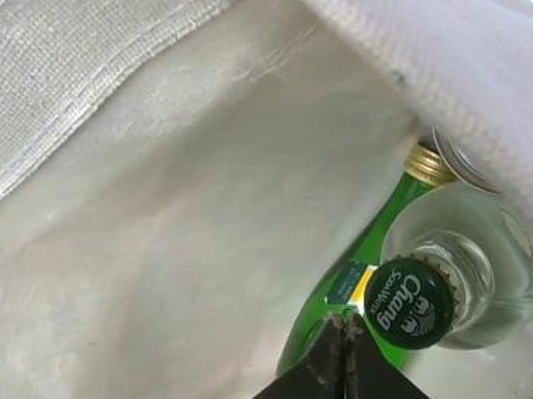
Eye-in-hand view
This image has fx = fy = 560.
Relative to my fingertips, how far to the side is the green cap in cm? Looks like 1.8 centimetres to the right.
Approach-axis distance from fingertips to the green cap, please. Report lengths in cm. It's 0.9 centimetres.
